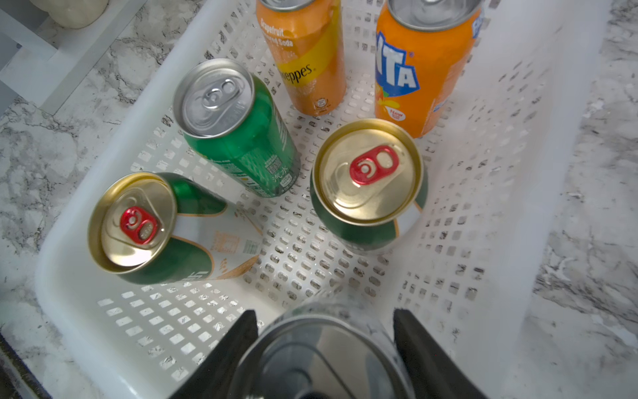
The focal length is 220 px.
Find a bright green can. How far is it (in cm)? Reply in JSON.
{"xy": [224, 110], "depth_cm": 13.5}
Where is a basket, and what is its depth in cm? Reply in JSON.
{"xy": [457, 272], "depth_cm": 13.8}
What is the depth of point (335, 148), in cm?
11.7
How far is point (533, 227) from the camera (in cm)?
10.5
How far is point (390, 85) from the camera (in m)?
0.166
